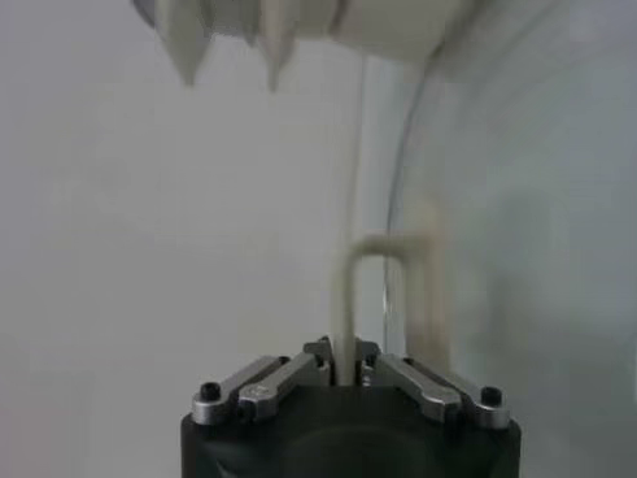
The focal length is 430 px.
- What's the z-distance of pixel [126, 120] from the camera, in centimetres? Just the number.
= 57
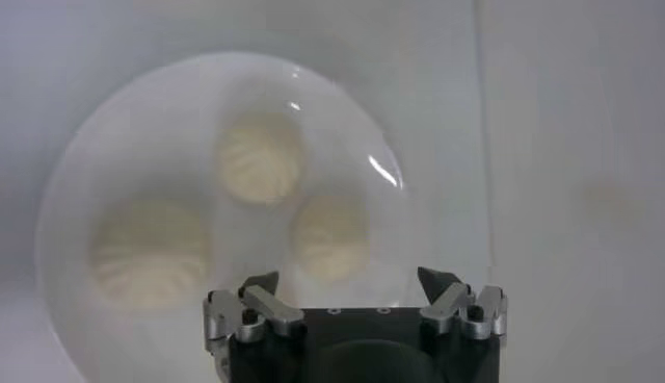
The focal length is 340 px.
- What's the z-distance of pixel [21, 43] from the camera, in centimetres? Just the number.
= 24
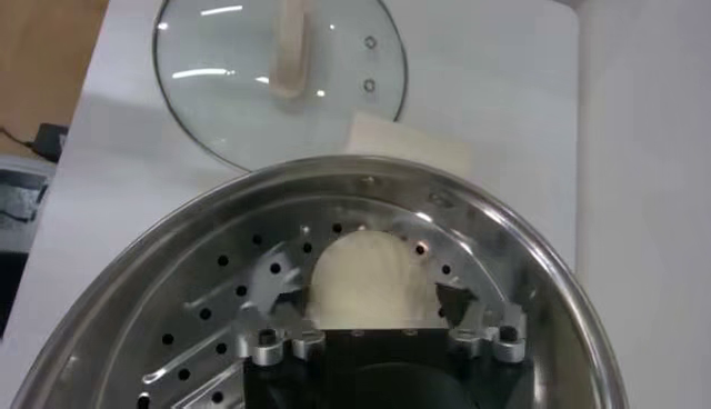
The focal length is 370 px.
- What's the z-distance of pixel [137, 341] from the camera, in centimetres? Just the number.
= 23
